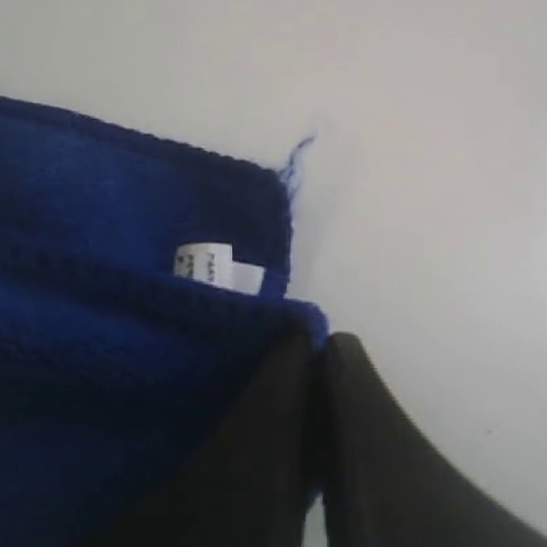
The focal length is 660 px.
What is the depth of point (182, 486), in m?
0.070
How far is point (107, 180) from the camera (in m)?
0.154
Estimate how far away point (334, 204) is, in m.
0.163
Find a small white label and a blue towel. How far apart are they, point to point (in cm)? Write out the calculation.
Small white label: pixel (199, 262), depth ≈ 14.7 cm
Blue towel: pixel (63, 370), depth ≈ 13.0 cm
Gap across the image ≈ 3.1 cm
Depth gap = 14.7 − 13.0 = 1.7 cm
Total distance = √(gap across the image² + depth gap²) = √(3.1² + 1.7²) = 3.5 cm
